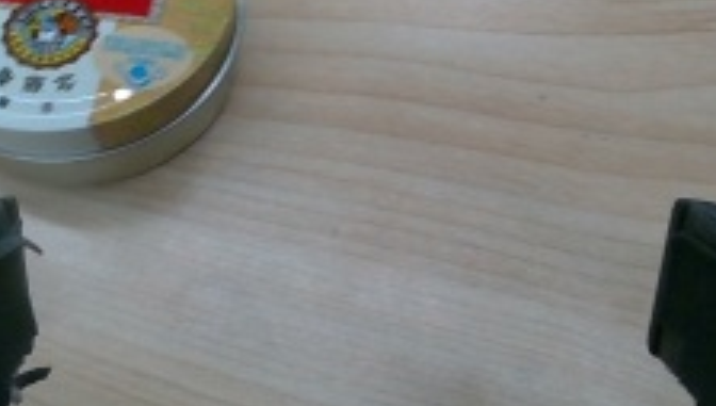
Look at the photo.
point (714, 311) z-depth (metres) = 0.084
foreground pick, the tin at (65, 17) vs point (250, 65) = tin at (65, 17)
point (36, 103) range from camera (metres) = 0.121
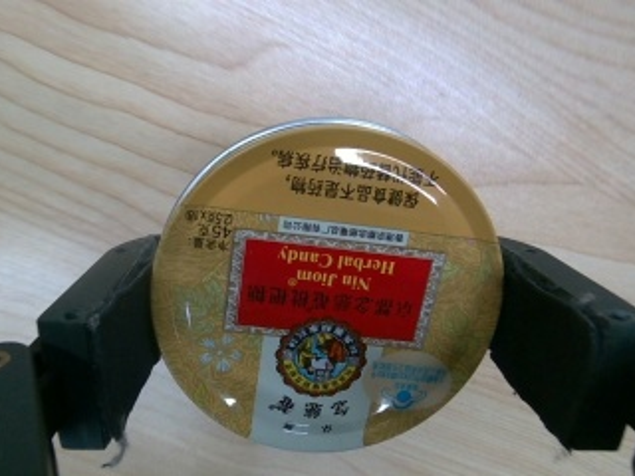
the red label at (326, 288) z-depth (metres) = 0.083
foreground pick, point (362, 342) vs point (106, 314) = point (106, 314)
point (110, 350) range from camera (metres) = 0.067
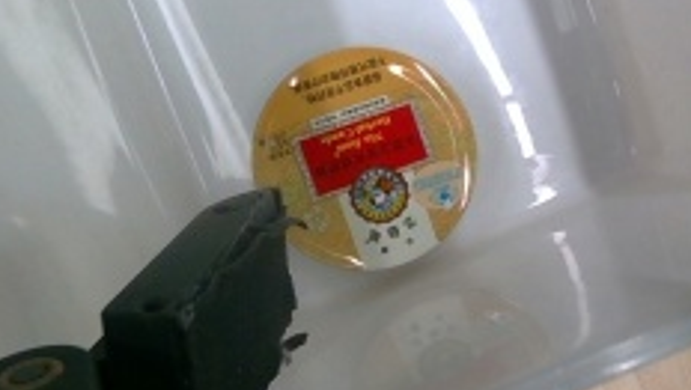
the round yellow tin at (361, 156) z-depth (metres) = 0.201
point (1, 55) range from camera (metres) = 0.230
